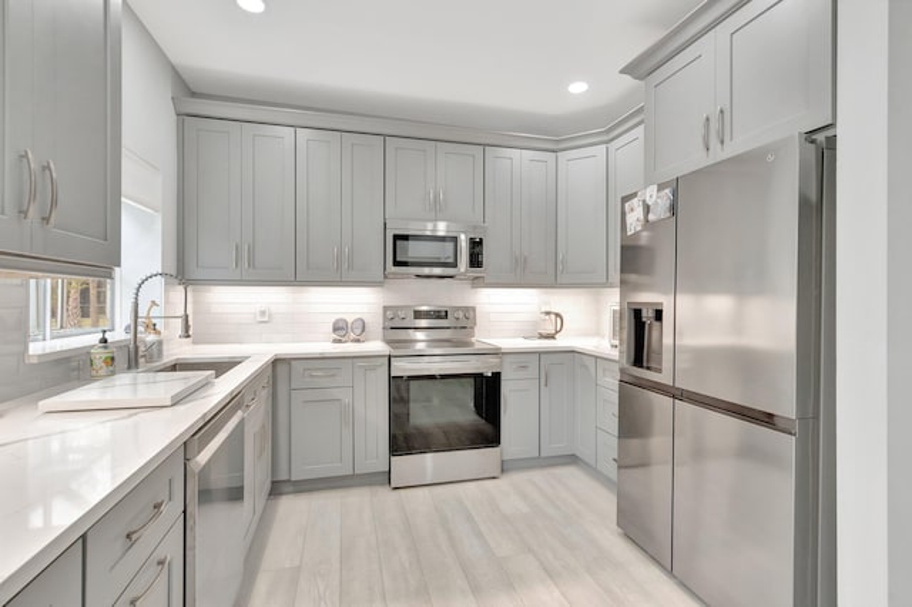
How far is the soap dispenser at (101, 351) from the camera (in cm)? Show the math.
Opposite edges: (103, 330), (103, 377)
Actual size ≈ 19.3 cm
Size in pixels = 377 - 330 = 47 px
Focal length ≈ 430 px
Depth = focal length · actual size / size in pixels = 430 · 19.3 / 47 = 176.6 cm
